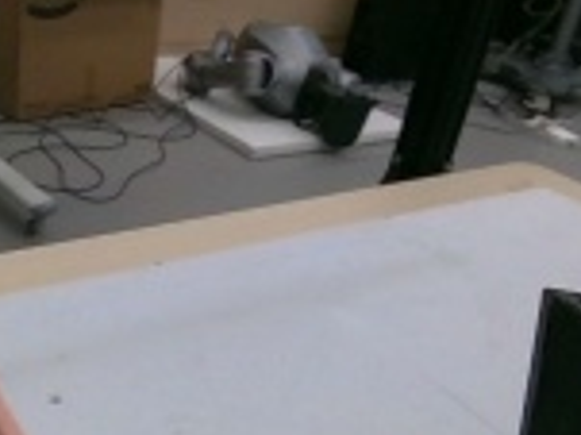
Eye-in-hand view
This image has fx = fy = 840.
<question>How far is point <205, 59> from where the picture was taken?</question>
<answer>Maybe 281.6 centimeters.</answer>
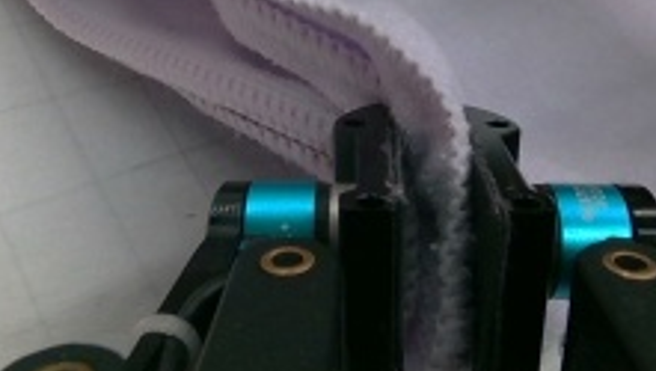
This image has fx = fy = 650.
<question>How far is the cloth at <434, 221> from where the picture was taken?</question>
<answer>Maybe 9.2 centimeters.</answer>
